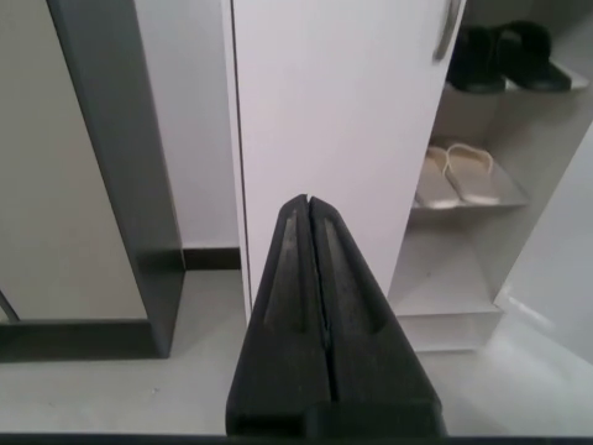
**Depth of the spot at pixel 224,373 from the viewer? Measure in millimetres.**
763

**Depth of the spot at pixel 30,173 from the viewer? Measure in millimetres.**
484

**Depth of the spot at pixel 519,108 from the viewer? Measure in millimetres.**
673

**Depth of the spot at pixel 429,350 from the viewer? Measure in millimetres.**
814

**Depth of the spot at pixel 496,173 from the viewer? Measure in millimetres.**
699

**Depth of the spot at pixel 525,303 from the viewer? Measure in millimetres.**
692

